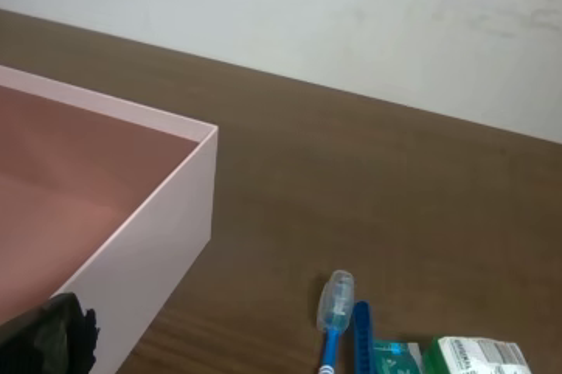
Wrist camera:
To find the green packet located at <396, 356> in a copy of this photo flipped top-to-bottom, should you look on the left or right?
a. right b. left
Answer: a. right
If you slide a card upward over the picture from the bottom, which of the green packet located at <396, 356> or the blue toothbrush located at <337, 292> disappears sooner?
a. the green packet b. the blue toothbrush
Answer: a. the green packet
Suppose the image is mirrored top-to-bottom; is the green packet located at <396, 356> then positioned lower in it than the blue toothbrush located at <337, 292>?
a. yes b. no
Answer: b. no
